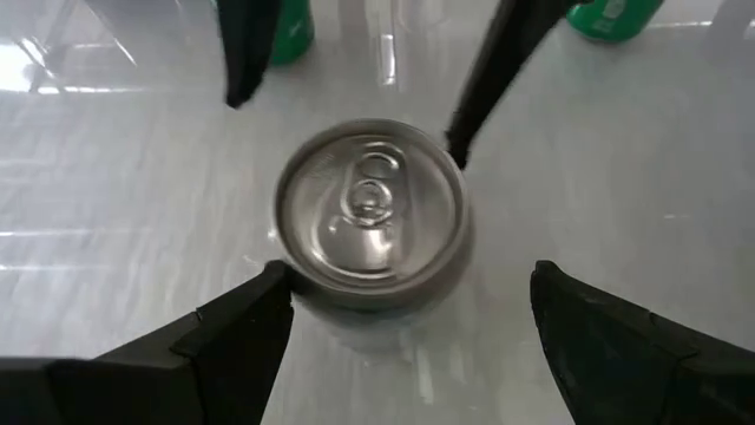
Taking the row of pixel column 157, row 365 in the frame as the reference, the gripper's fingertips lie above it.
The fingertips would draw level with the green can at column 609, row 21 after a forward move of 207 millimeters.
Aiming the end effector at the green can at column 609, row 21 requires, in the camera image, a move up.
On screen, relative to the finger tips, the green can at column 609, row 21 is higher.
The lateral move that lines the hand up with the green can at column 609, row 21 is 154 millimeters to the right.
